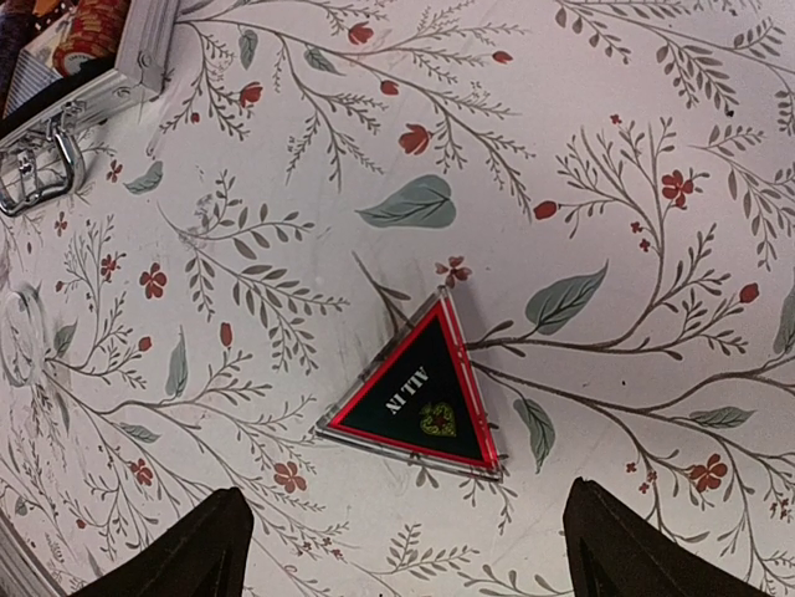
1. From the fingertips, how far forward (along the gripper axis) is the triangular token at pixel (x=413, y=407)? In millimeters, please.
49
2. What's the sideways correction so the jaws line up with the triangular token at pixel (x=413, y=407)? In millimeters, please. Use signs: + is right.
+3
